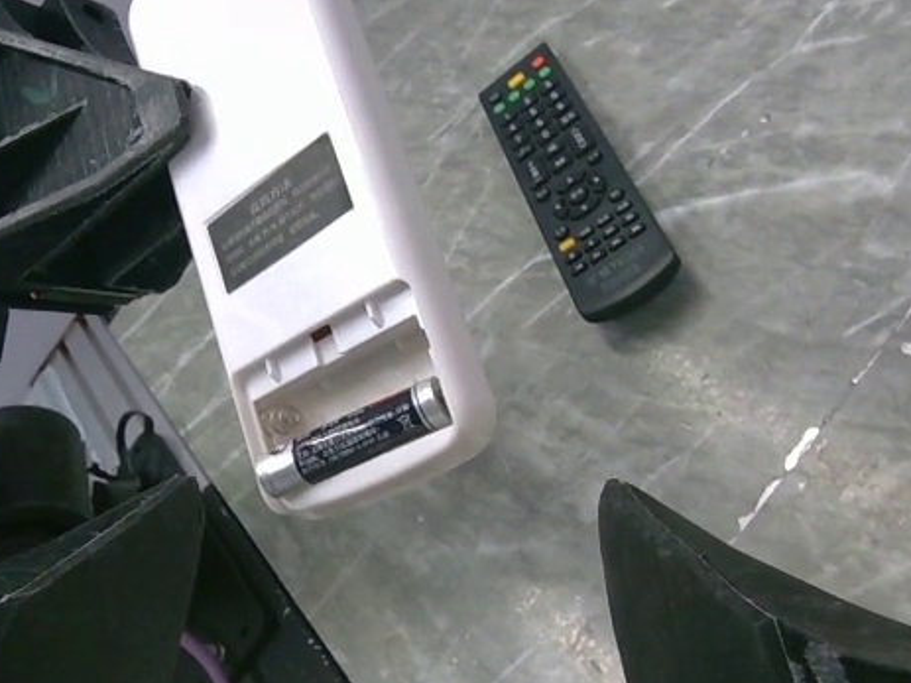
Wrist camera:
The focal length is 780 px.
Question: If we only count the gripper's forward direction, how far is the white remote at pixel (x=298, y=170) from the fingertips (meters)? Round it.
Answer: 0.05 meters

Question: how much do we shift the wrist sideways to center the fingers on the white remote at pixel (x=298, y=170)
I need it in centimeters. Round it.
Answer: 2 centimeters to the left

